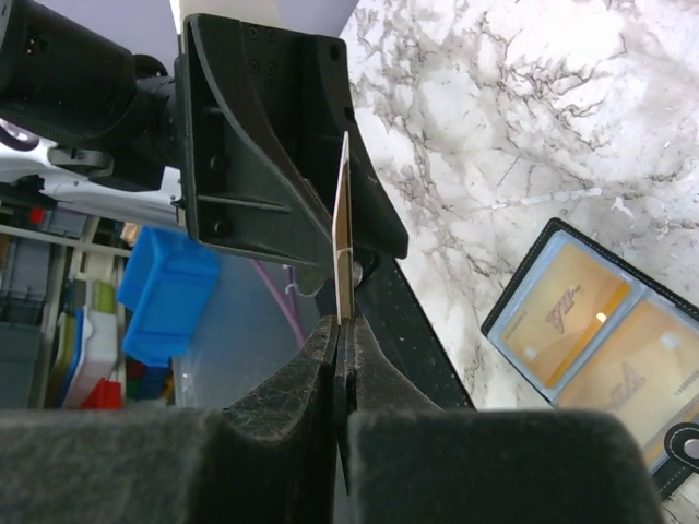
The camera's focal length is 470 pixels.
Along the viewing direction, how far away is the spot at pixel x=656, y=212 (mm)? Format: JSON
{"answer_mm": 281}
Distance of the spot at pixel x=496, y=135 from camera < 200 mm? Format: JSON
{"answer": false}
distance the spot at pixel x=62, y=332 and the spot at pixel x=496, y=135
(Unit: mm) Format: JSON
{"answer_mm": 2293}
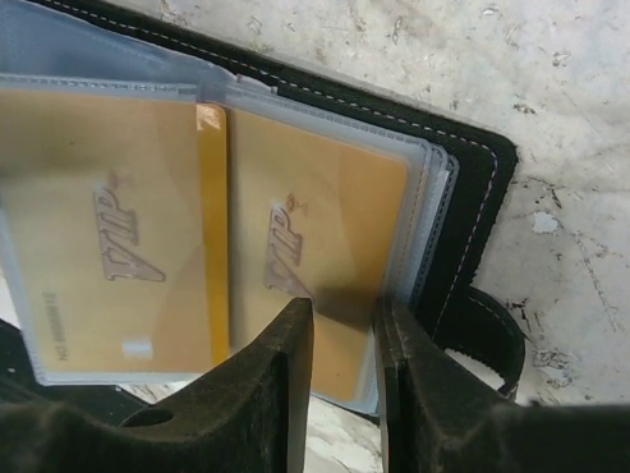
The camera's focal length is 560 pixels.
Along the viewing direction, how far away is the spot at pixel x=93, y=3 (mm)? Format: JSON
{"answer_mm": 149}
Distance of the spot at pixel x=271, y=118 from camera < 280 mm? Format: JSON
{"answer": true}
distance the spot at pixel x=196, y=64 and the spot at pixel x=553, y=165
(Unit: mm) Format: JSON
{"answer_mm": 89}
